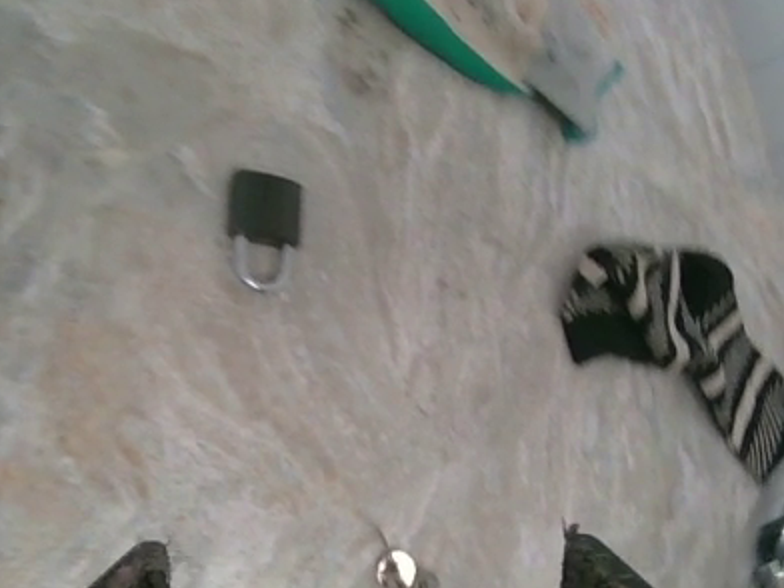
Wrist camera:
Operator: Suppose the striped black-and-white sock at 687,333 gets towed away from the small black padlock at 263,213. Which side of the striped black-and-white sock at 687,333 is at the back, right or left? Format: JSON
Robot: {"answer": "left"}
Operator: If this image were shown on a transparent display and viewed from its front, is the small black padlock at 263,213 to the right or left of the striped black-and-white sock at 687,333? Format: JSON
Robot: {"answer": "left"}
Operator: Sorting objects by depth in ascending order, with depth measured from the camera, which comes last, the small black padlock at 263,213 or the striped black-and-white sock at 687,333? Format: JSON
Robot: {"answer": "the striped black-and-white sock"}
